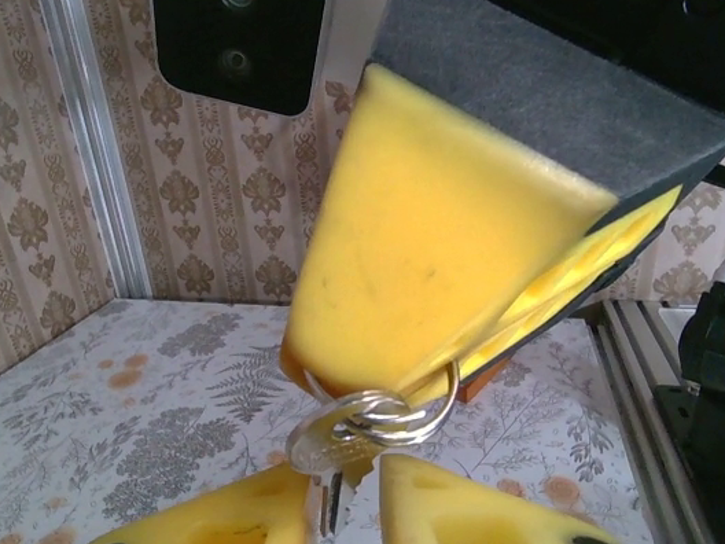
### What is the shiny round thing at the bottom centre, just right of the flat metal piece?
It is a silver metal key ring.

### How far would I have to move to get from the surface at (490,327) to the small silver metal key at (337,444) in a straight line? I need it in meters.
0.027 meters

### how far away is the surface at (238,50) from the camera in this shot
I need it in meters.
0.136 meters

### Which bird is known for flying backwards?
The hummingbird is known for flying backwards.

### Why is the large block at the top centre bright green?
It isn't green; the large block is yellow.

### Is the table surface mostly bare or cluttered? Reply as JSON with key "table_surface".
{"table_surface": "mostly bare"}

